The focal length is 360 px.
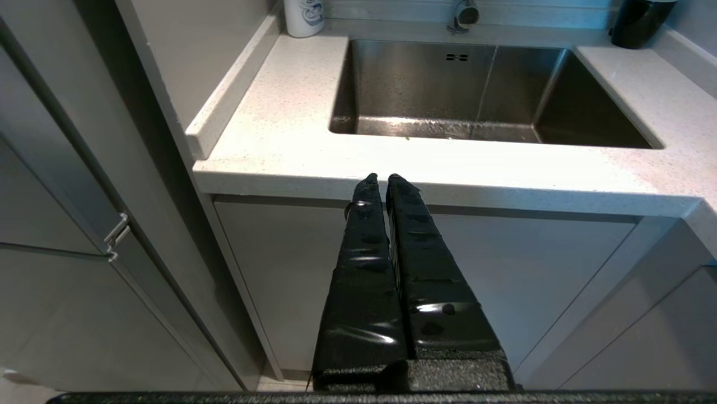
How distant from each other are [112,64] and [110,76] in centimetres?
1.4

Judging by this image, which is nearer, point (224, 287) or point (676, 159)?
point (676, 159)

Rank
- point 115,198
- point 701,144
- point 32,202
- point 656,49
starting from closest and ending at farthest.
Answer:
point 32,202
point 115,198
point 701,144
point 656,49

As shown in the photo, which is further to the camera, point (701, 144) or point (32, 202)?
point (701, 144)

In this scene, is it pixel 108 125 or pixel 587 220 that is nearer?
pixel 108 125

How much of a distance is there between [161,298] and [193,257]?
0.090 metres

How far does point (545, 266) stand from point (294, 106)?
0.482 metres

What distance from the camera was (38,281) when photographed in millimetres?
484

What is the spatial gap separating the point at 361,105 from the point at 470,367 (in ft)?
2.906

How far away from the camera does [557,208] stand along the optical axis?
46.9 centimetres

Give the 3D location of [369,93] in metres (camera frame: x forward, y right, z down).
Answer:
(0.884, 0.028, -0.274)

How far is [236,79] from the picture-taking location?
56.7 centimetres

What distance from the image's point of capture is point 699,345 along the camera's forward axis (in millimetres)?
457

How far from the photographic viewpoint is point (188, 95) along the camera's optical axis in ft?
1.481

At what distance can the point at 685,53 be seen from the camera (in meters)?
0.675

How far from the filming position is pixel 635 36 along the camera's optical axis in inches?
29.08

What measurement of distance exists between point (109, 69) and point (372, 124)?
59.9cm

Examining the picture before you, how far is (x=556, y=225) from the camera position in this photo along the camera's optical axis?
509 mm

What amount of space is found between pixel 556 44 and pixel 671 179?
1.475 feet

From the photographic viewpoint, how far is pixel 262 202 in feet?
1.654

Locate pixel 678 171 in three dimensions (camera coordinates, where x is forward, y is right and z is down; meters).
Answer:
(0.479, 0.431, -0.046)

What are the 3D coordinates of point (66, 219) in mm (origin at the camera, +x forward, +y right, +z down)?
(383, -311, 15)

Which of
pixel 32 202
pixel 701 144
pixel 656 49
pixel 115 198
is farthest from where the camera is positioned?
pixel 656 49
